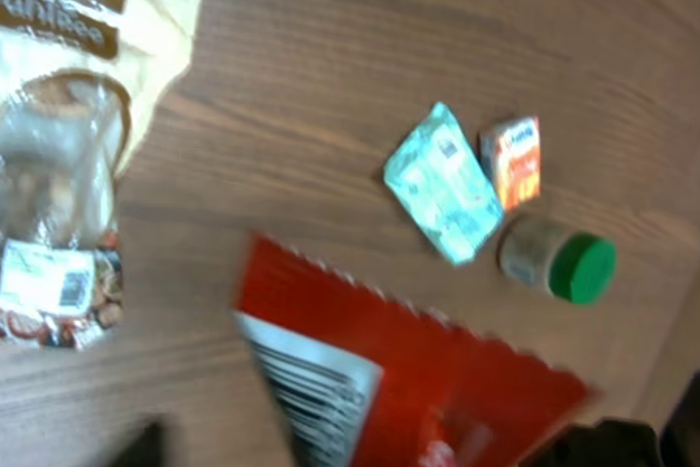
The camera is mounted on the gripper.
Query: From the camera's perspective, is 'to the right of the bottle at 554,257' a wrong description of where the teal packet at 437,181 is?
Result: yes
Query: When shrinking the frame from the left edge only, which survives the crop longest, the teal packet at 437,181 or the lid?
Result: the lid
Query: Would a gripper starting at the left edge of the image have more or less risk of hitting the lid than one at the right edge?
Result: less
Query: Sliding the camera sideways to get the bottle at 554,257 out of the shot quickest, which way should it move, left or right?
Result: left
